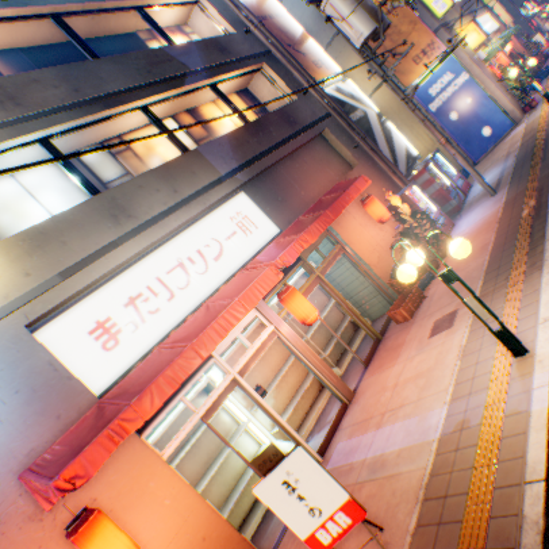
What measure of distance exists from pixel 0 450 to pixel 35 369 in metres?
1.14

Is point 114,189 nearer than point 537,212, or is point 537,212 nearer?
point 114,189

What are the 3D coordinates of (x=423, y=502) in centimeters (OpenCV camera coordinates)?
(188, 284, 535)

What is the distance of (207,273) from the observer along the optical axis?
9.36 meters

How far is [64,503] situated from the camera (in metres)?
5.55

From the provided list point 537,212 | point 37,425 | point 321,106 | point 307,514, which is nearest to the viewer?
point 307,514

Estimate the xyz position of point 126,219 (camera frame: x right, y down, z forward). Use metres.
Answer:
(-2.89, -1.09, 8.68)

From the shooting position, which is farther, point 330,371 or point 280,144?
point 280,144

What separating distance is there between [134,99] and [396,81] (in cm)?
1348

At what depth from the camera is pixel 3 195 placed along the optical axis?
8.74 metres

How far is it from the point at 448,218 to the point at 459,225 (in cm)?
52

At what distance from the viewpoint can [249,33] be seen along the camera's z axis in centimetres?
1499

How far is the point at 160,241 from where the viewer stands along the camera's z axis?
9.18m

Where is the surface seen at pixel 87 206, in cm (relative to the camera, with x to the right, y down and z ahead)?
(-351, -130, 838)

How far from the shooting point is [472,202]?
14.8 m

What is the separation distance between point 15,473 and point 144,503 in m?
1.75

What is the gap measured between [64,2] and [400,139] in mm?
12020

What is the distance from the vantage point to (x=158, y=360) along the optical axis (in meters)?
7.22

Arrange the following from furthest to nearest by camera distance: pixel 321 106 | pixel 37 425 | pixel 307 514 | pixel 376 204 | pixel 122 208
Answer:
pixel 321 106
pixel 376 204
pixel 122 208
pixel 37 425
pixel 307 514

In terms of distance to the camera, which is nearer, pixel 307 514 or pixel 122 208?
pixel 307 514

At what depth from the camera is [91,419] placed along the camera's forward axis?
6.38 m

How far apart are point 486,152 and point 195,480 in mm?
18269

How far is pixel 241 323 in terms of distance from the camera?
9.12 m
